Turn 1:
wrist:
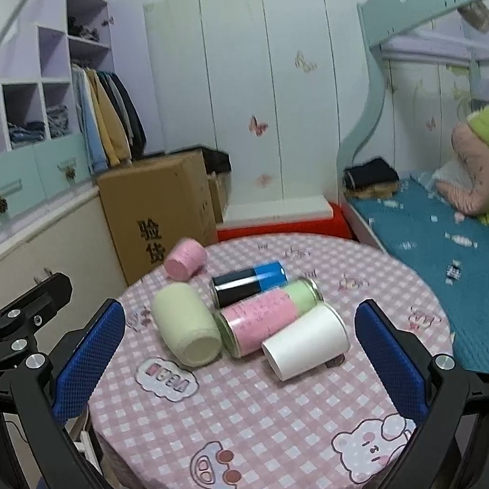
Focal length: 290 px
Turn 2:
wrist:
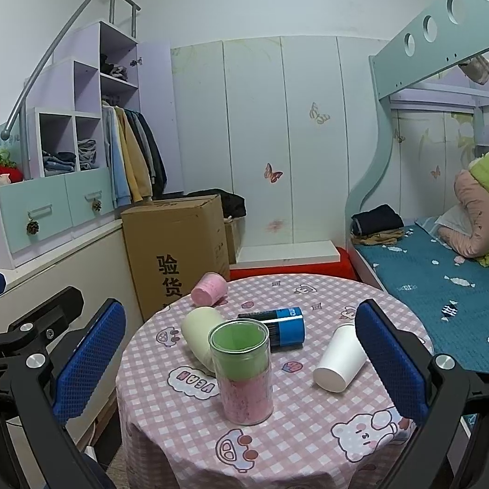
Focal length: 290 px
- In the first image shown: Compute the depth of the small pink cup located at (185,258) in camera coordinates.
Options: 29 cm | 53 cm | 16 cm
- 53 cm
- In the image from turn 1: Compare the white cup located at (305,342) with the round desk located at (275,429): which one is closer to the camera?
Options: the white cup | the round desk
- the round desk
